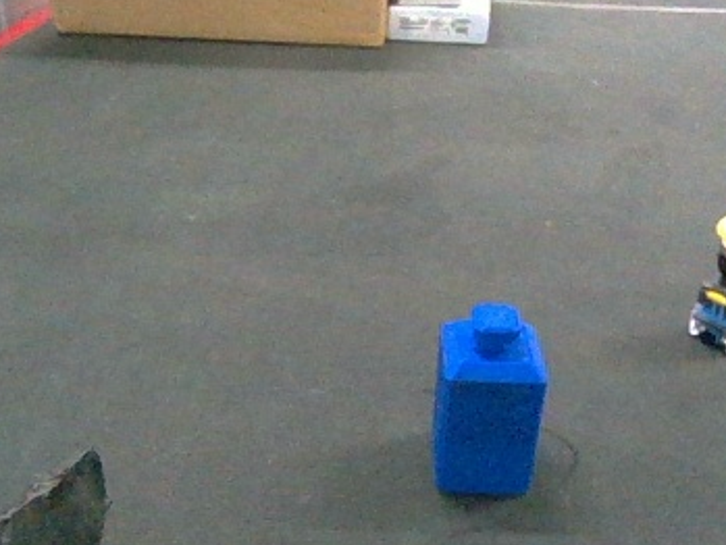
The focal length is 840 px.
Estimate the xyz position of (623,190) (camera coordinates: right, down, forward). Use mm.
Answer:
(231, -72, 748)

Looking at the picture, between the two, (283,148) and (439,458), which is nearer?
(439,458)

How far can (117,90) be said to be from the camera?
97.3cm

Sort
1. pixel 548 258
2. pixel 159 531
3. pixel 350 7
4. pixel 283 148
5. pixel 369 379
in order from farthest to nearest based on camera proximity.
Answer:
pixel 350 7, pixel 283 148, pixel 548 258, pixel 369 379, pixel 159 531

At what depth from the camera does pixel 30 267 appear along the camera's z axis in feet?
1.988

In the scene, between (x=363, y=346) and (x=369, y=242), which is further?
(x=369, y=242)

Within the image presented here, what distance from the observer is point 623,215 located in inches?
27.59

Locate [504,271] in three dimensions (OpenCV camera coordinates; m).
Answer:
(0.102, 0.000, 0.606)

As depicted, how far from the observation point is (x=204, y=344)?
519mm

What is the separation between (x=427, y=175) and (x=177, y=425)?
39.2 cm

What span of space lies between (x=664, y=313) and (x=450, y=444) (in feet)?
0.774

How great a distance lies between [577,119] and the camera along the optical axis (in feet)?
3.017

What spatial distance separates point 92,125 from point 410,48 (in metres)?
0.472

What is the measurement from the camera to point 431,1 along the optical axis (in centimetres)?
117.7

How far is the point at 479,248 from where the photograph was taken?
0.638m

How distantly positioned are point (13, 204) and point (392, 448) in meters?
0.426

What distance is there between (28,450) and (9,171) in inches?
15.87

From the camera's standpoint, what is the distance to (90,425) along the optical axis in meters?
0.450

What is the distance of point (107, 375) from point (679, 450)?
32.2 centimetres

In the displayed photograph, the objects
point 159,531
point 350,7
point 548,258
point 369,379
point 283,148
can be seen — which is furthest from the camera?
point 350,7

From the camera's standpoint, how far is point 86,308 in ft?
1.824

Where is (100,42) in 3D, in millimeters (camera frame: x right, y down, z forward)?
(-353, -309, 1156)

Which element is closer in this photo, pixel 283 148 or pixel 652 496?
pixel 652 496
